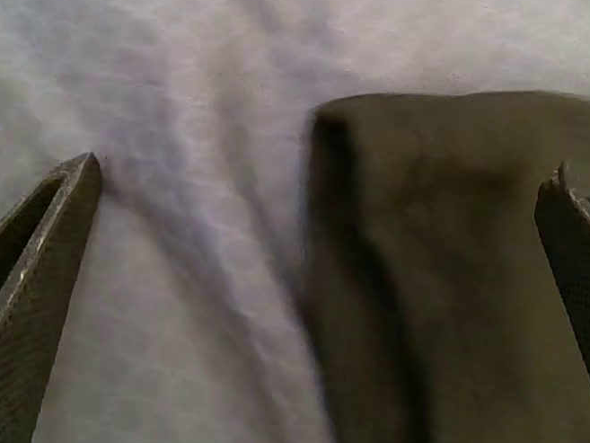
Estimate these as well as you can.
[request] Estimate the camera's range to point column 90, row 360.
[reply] 11.9 cm
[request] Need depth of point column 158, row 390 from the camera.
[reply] 12.0 cm
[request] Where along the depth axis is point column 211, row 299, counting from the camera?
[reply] 12.4 cm
